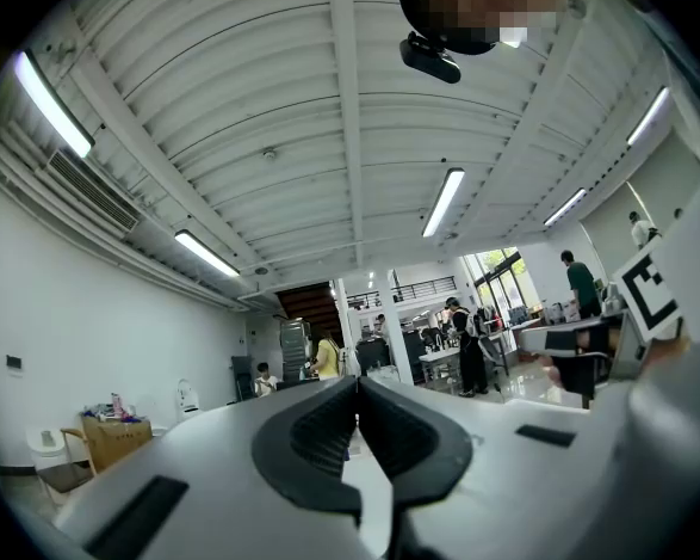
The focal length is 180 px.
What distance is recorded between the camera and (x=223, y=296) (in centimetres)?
333.4

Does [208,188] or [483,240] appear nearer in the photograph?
[208,188]

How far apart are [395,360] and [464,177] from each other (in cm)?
308.9

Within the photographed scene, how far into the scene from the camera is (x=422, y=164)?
1.809 metres

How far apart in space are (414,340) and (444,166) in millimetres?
3027

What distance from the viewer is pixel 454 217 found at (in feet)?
9.393

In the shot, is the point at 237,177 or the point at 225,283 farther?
the point at 225,283

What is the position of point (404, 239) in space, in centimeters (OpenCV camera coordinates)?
(104.3, -78.2, 332.7)

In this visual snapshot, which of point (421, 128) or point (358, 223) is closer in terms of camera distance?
point (421, 128)

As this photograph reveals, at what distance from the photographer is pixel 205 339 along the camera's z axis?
9.938 ft

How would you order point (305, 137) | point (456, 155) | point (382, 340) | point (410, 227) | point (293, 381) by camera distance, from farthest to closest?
point (382, 340) → point (410, 227) → point (293, 381) → point (456, 155) → point (305, 137)

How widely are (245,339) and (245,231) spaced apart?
3.345 metres

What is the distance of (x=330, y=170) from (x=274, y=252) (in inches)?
68.87

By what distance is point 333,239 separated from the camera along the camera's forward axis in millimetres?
2952

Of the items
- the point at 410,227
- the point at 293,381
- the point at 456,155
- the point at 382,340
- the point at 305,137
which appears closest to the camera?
the point at 305,137

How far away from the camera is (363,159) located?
1687 millimetres

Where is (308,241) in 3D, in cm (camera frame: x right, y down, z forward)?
(-67.7, -62.2, 286.8)

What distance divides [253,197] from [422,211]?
2.378m

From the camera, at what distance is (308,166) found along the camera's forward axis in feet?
5.470

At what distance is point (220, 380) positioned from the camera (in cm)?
305.6

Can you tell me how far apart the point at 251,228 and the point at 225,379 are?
3.347 meters

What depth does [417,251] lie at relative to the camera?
149.08 inches

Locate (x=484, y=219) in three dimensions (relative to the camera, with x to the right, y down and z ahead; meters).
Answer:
(2.673, -1.243, 3.012)
